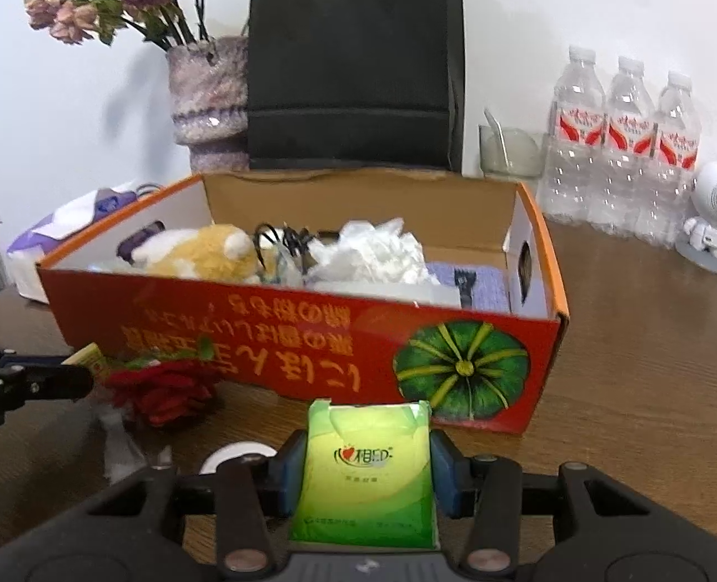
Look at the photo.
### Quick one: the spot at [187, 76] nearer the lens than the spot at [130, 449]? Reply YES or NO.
NO

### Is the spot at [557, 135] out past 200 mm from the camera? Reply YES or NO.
YES

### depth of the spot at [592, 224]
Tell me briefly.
458 mm, roughly.

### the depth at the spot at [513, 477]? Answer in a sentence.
I'd say 80 mm.

